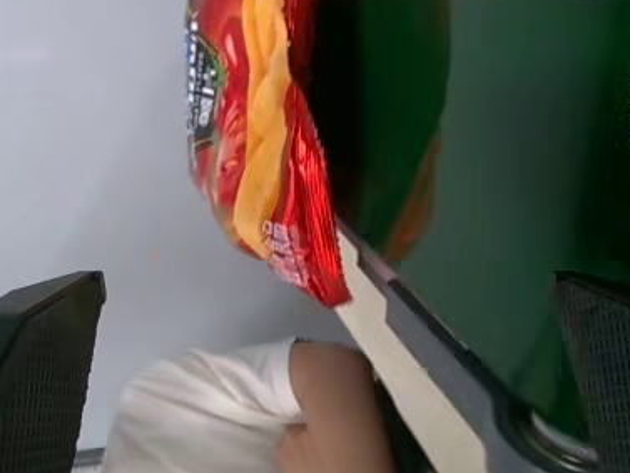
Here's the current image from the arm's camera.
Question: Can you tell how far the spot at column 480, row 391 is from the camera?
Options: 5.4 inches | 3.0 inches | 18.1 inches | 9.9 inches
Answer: 5.4 inches

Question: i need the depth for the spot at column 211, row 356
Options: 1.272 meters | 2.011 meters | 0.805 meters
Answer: 0.805 meters

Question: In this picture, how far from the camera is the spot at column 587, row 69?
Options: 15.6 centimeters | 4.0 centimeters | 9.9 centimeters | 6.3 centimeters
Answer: 9.9 centimeters

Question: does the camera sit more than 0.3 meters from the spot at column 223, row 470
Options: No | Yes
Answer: Yes

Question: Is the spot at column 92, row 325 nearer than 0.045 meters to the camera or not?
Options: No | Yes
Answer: No

